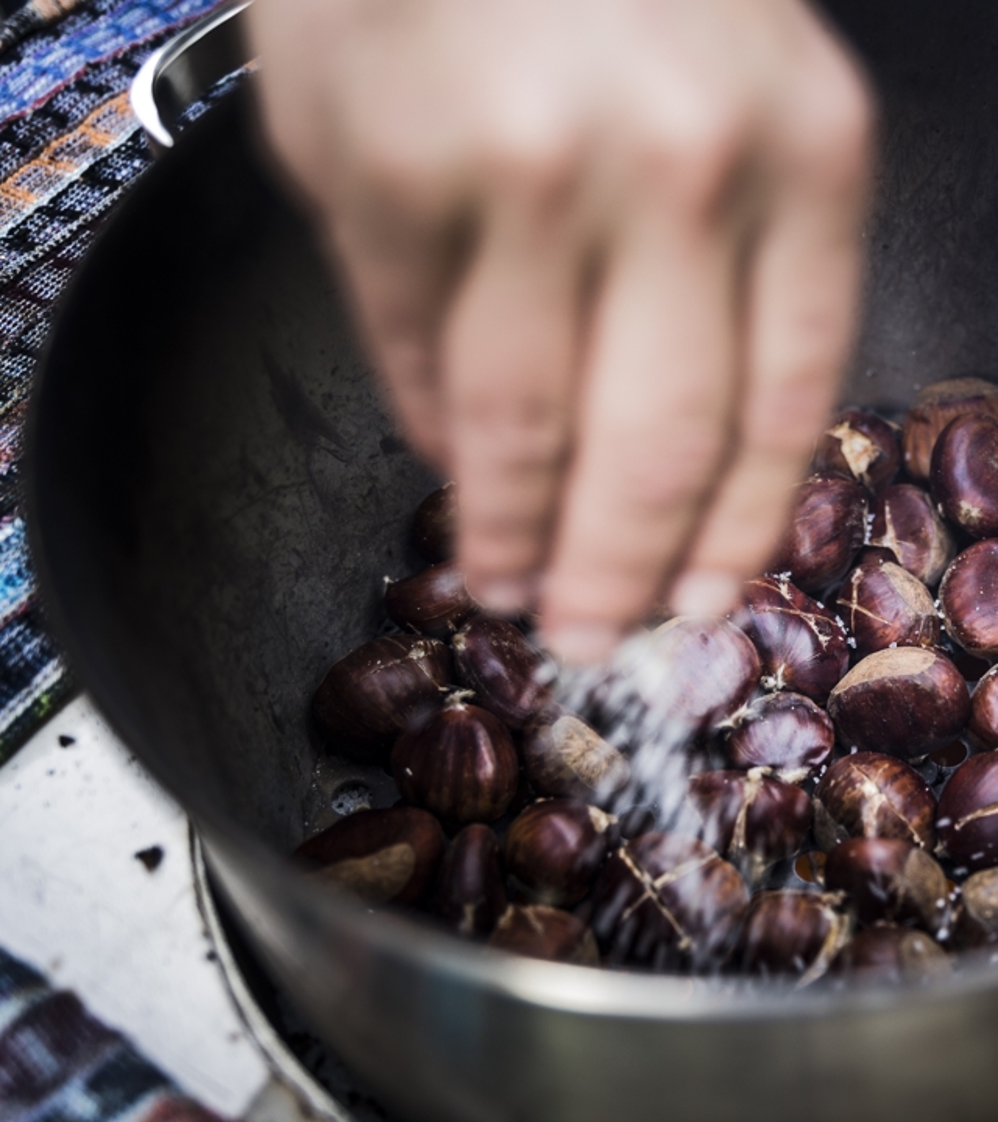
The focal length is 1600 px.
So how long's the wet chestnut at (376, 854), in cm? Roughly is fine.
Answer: 3 cm
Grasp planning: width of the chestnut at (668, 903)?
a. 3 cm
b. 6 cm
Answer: a.
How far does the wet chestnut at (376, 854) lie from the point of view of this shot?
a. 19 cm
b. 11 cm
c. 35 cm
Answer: c.
